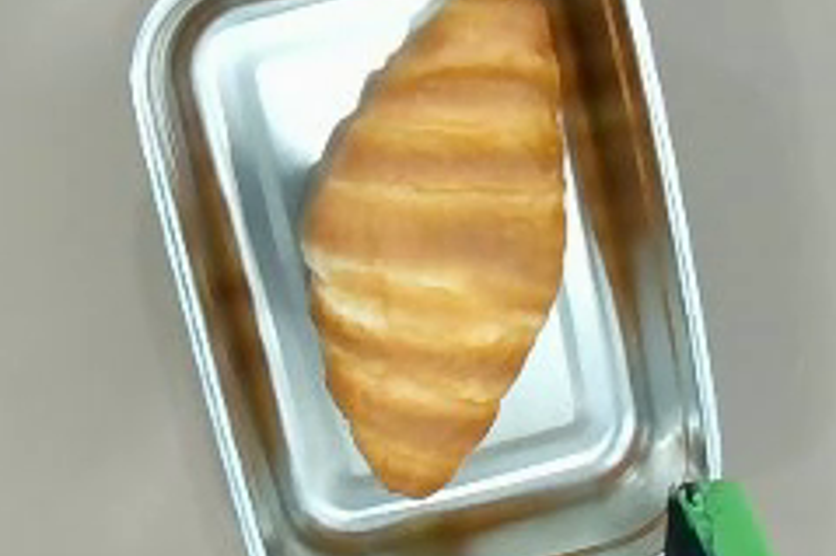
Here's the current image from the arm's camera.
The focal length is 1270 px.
To grasp the ridged glossy croissant, the gripper must open about 6.8 centimeters.
The range from the camera to the container @ (264,43) is 35.5 centimeters.
Along the camera's viewing axis, the ridged glossy croissant is 32.0 centimeters out.
The physical length of the ridged glossy croissant comes to roughly 13.3 centimeters.
